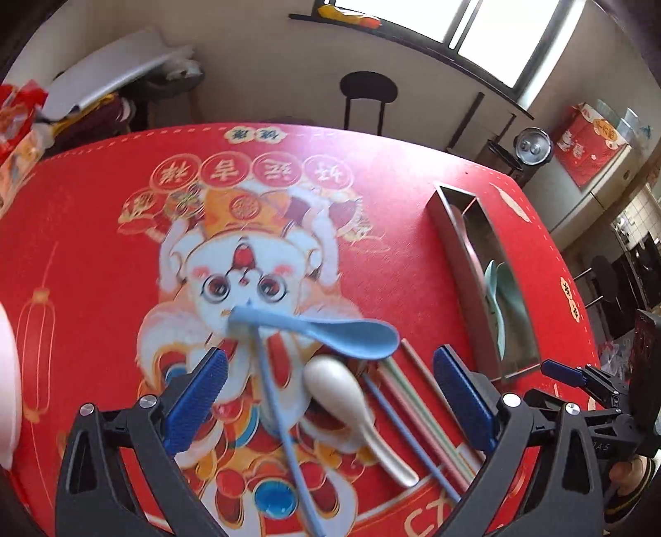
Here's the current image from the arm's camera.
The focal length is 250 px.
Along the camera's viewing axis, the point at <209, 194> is 27.7 cm out.
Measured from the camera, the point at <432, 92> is 96.0 cm away.
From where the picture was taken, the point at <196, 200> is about 26.8 cm away.
